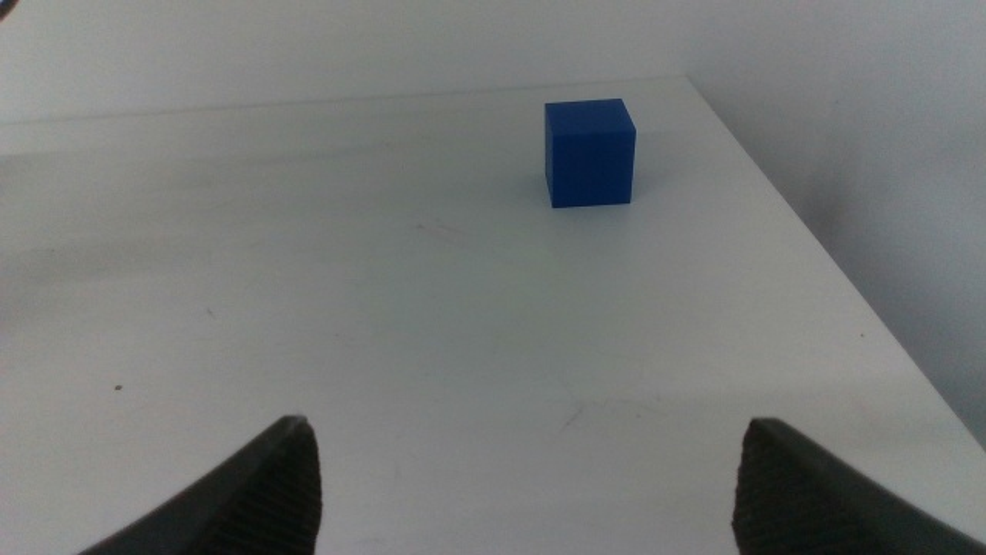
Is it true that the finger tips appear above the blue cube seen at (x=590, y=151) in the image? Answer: no
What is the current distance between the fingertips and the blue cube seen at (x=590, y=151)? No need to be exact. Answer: 33 centimetres
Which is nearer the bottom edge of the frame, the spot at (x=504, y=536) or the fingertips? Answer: the spot at (x=504, y=536)
